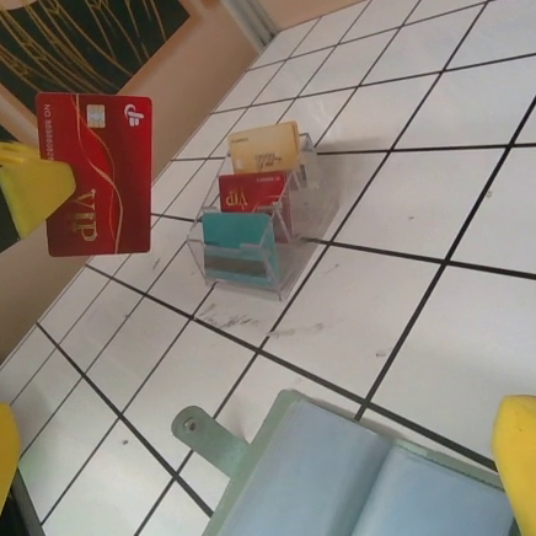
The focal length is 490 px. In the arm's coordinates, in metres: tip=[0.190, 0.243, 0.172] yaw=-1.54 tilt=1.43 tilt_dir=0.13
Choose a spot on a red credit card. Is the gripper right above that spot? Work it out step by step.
Red credit card: at (94, 173)
Going straight down, the gripper lands: below the image
Offset right in the image ≈ -0.079 m
Offset up in the image ≈ 0.163 m
Image right, in the arm's axes = (cos(yaw), sin(yaw)) = (cos(-1.54), sin(-1.54)) = (0.031, -1.000)
Image up, in the arm's axes = (-sin(yaw), cos(yaw)) = (1.000, 0.031)
Move = offset right × image right + offset up × image up = -0.079 × (0.031, -1.000) + 0.163 × (1.000, 0.031) = (0.161, 0.084) m
Target = tip + move = (0.190, 0.243) + (0.161, 0.084) = (0.351, 0.327) m
Length of the move = √(0.161² + 0.084²) = 0.182 m
Lined up (within 0.02 m)? 0.182 ≥ 0.02, so no
